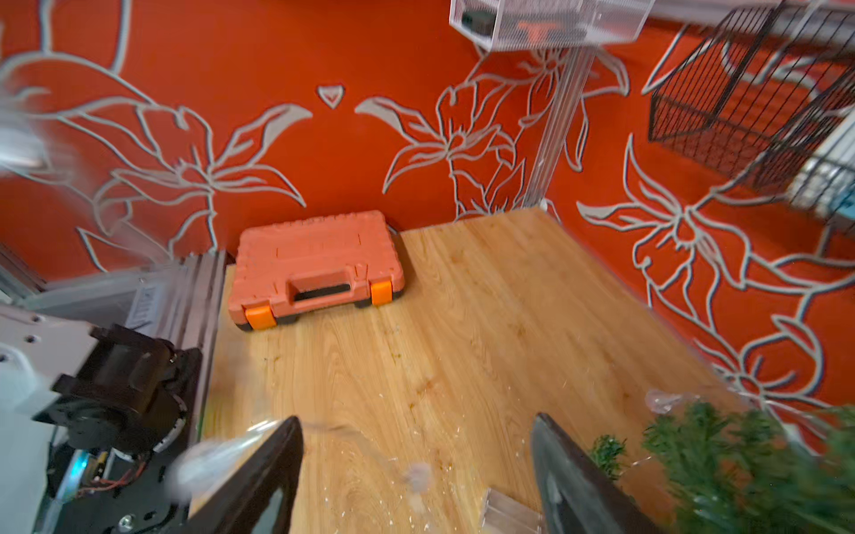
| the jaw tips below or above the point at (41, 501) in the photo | above |
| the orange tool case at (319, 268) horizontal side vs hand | left |
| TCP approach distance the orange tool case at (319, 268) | 0.375 metres |
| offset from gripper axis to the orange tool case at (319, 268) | left by 0.168 metres, down by 0.145 metres |
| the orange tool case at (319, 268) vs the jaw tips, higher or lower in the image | higher |
